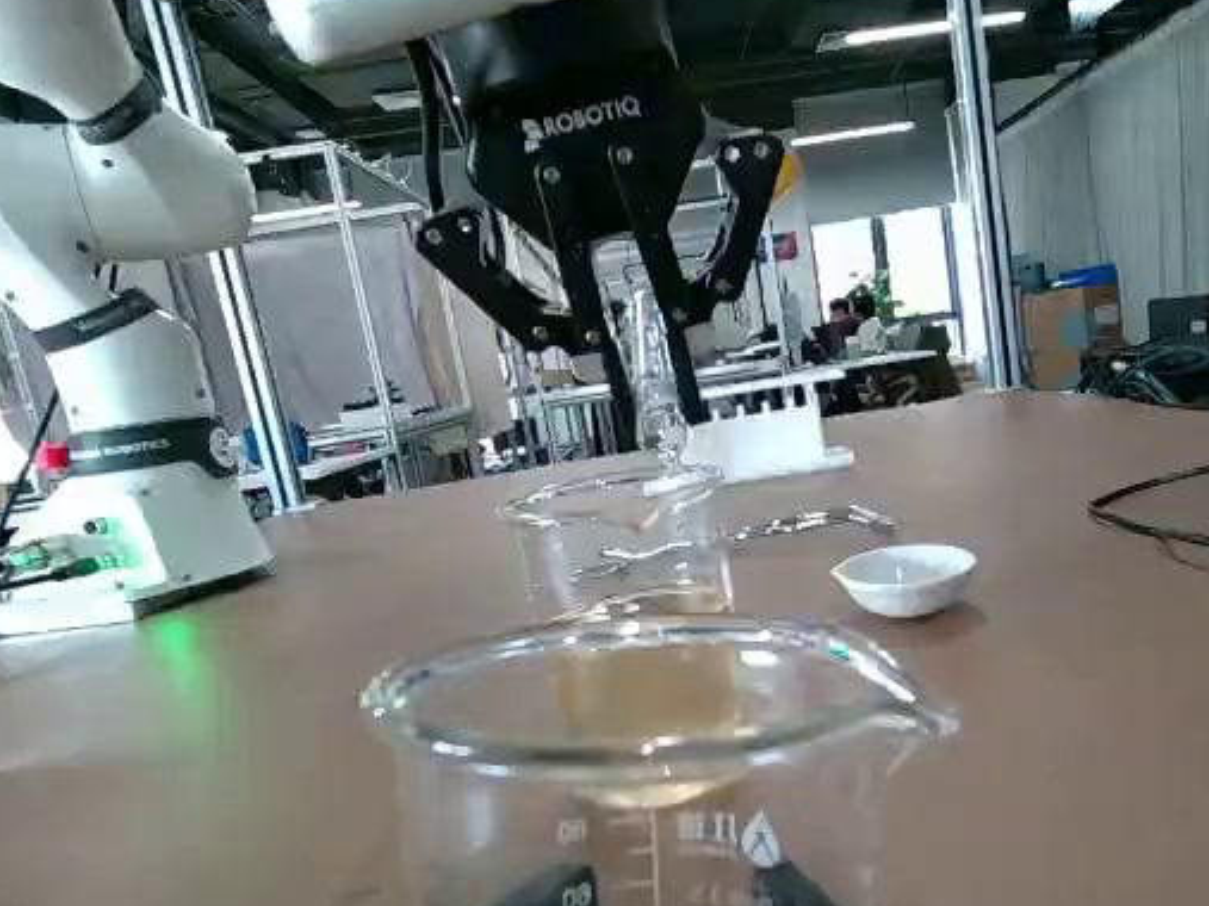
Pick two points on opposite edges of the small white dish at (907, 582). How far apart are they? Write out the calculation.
Real span ~ 6.0 cm
Edges: (838, 581), (966, 581)
Span in the image = 966 - 838 = 128 px
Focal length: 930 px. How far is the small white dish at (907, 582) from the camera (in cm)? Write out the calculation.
Distance from the camera = focal length * real span / span in the image = 930 * 6.0 / 128 = 43.6 cm
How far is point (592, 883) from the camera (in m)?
0.12
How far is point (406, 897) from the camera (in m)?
0.27
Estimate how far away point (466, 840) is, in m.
0.12
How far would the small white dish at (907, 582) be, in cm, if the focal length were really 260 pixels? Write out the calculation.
Distance from the camera = focal length * real span / span in the image = 260 * 6.0 / 128 = 12.2 cm
